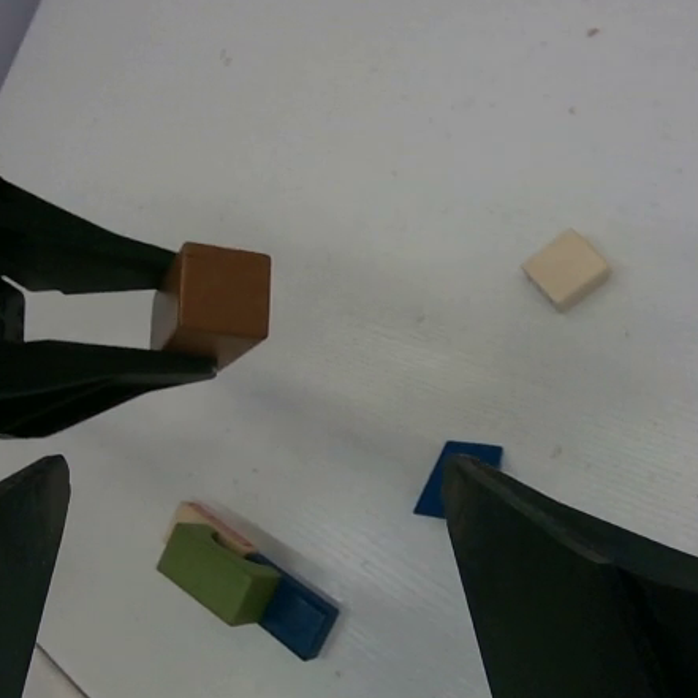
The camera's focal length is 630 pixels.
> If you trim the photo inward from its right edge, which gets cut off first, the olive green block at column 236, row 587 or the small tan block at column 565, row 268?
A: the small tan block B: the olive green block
A
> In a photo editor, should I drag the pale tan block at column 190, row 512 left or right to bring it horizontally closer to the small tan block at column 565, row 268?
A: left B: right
B
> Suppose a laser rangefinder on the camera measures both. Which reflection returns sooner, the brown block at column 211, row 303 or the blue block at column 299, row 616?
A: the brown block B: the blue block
A
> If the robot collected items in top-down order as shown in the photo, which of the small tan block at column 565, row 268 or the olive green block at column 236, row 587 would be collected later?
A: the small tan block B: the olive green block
B
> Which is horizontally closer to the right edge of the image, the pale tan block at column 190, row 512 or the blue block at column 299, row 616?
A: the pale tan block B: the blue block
B
